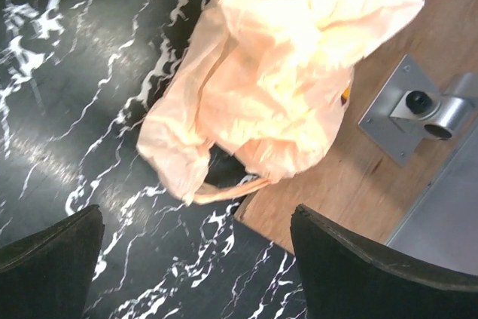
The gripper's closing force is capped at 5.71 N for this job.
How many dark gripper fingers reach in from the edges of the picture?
Two dark gripper fingers can be seen.
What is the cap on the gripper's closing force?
5.71 N
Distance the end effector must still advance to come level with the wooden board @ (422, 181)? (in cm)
18.5
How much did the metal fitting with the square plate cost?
I can't tell its price from the photo.
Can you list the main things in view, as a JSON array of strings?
["crumpled peach plastic bag", "wooden board", "metal bracket with a square plate", "black marbled surface", "two dark gripper fingers"]
